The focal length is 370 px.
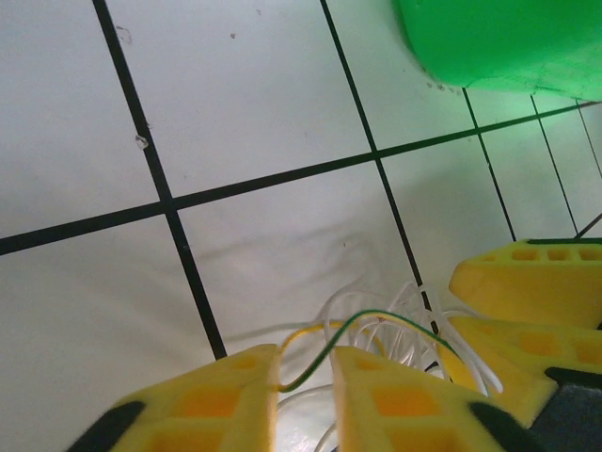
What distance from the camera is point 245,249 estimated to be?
4.99 inches

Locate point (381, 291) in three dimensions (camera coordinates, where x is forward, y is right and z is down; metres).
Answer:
(0.159, 0.035, 0.027)

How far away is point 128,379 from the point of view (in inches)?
3.94

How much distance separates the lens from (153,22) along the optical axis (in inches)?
4.83

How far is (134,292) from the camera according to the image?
0.344ft

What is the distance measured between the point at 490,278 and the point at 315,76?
4.47 inches

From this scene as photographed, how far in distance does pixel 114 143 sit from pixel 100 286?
0.137 ft

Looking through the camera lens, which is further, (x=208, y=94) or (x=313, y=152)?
(x=313, y=152)

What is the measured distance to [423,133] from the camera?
0.20 meters

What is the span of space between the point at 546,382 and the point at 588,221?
281 mm

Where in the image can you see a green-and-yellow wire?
(362, 314)

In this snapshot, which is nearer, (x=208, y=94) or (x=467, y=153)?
(x=208, y=94)

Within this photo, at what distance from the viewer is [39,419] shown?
8.8 cm

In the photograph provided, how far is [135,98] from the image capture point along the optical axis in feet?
0.38

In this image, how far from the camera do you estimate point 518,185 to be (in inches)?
9.82

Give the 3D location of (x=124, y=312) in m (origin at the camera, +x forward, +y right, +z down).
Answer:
(0.103, -0.048, 0.023)

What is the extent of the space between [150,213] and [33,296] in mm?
36

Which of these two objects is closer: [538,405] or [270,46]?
[538,405]
